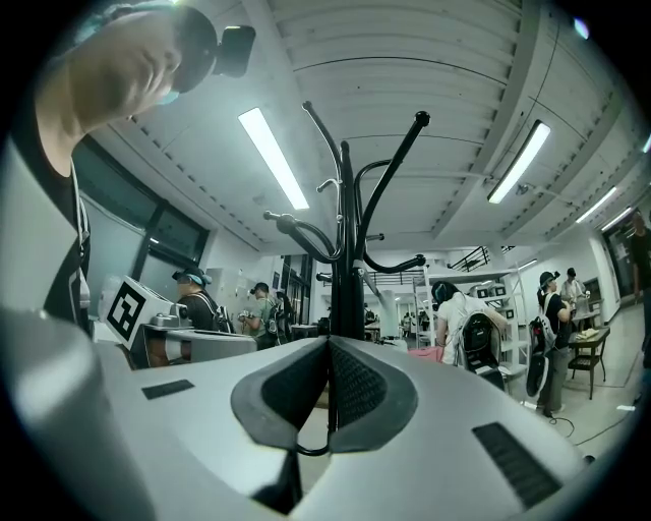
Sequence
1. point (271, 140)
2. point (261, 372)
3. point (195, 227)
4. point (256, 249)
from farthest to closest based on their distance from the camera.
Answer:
1. point (256, 249)
2. point (195, 227)
3. point (271, 140)
4. point (261, 372)

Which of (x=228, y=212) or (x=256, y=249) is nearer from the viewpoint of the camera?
(x=228, y=212)

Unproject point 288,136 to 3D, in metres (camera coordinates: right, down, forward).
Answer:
(-0.394, -1.208, 1.224)

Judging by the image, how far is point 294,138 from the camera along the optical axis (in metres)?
1.244

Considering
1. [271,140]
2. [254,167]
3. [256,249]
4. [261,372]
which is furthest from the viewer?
[256,249]

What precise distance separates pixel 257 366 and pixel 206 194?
2.879 meters

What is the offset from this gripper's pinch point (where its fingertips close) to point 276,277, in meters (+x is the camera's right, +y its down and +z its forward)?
(-1.365, 0.369, 3.751)

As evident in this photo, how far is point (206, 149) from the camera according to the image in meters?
1.237

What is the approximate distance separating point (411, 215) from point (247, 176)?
2461 millimetres

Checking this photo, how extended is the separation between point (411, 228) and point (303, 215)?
1942 millimetres

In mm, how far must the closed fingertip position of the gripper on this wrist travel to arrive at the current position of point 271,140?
1379

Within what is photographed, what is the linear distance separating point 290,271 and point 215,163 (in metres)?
2.968

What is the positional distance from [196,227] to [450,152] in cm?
384.3

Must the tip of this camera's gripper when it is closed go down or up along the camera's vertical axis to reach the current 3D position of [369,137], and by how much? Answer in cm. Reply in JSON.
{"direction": "up", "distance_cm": 124.1}

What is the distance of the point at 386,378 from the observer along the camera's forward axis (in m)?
0.061

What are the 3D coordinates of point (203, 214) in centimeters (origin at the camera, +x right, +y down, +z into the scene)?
(-201.6, -75.8, 201.7)

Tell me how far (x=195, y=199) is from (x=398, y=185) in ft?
9.441

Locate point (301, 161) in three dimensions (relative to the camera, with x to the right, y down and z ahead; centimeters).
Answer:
(-29.5, -108.0, 147.4)

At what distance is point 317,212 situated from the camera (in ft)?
7.581

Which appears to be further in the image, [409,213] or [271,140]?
[409,213]

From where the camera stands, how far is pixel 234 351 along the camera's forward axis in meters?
0.145

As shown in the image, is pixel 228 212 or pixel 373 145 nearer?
pixel 373 145

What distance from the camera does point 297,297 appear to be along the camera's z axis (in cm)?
403.4

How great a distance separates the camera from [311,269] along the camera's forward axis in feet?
13.474

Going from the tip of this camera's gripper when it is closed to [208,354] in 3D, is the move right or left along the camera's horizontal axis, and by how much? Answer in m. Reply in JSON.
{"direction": "left", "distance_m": 0.121}

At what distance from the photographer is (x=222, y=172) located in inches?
62.49

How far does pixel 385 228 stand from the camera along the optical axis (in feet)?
8.710
